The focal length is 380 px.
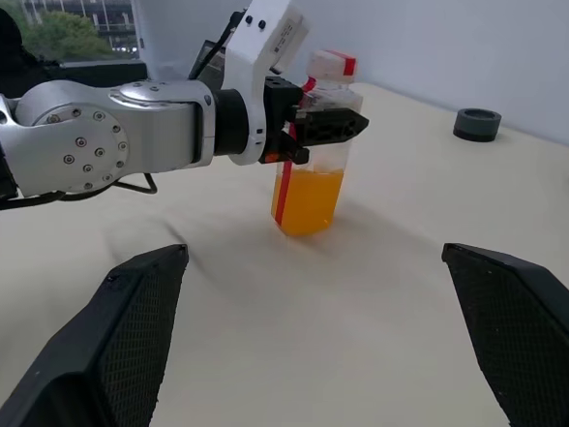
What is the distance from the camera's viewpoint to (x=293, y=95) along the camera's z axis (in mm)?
284

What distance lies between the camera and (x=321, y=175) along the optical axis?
0.336 meters

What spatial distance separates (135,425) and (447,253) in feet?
0.275

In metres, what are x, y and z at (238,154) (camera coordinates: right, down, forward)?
(-0.036, -0.046, 0.299)

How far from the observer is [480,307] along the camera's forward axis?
0.086 metres

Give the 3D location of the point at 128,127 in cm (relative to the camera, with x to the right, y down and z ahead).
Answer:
(-9.6, -5.3, 23.3)

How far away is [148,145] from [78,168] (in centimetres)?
4.4

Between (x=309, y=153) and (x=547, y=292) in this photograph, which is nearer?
(x=547, y=292)

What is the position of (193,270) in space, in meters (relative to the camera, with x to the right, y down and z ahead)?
(-0.076, 0.048, 0.315)

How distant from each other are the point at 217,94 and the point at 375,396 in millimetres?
225

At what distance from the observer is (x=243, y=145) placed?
28.7 centimetres

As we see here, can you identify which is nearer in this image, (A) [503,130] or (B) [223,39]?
(B) [223,39]

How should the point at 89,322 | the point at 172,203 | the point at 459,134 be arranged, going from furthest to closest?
the point at 459,134 → the point at 172,203 → the point at 89,322

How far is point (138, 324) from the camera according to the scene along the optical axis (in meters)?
0.069

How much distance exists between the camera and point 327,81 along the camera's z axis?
290 millimetres

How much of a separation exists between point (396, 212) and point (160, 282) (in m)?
0.353

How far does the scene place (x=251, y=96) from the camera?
26.9 cm

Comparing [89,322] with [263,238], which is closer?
[89,322]

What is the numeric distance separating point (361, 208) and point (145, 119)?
0.246 m

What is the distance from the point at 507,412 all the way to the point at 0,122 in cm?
25.4

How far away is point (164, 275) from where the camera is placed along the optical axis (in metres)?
0.085

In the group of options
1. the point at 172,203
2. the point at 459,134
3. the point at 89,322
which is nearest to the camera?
the point at 89,322

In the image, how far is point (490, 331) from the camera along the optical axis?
0.082 m
